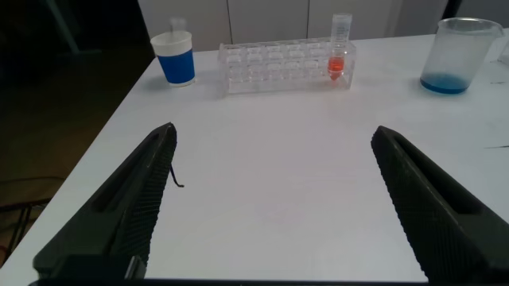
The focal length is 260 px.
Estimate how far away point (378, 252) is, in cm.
24.5
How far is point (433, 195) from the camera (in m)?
0.079
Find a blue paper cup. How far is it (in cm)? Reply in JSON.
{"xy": [172, 44], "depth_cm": 46.7}
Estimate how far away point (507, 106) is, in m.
0.399
